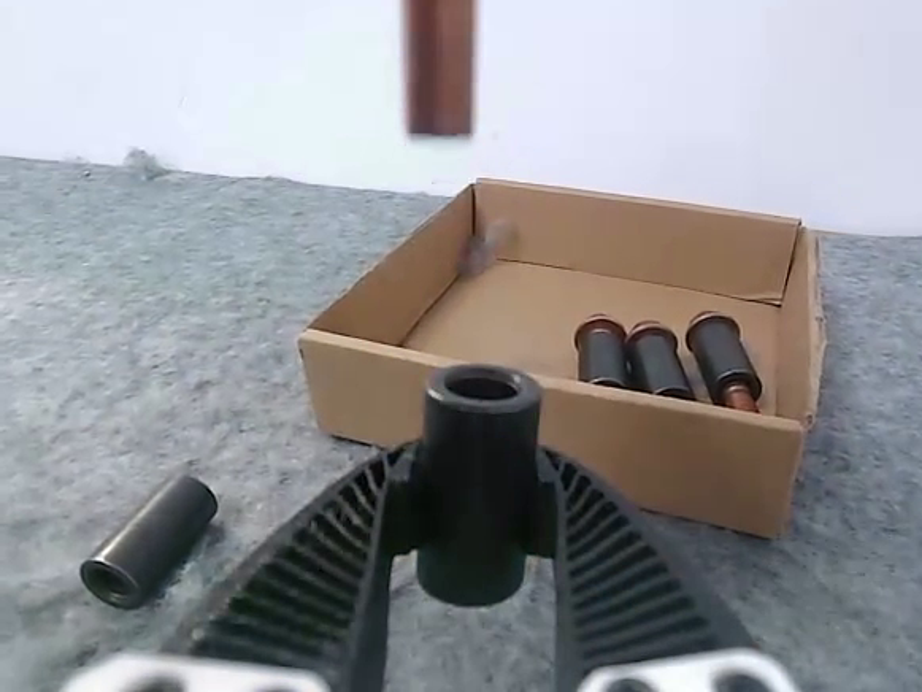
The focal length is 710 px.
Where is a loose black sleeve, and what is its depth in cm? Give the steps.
Location: (153, 538)
Endpoints: (131, 521), (176, 568)
Size in pixels = sqrt((176 - 131)**2 + (568 - 521)**2) = 65 px
Physical size ~ 1.8 cm
Depth = focal length * physical size / size in pixels = 710 * 1.8 / 65 = 19.7 cm
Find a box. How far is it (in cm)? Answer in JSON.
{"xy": [635, 449], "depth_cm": 21.3}
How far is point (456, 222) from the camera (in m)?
0.33
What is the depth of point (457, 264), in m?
0.33
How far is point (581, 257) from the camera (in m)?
0.34
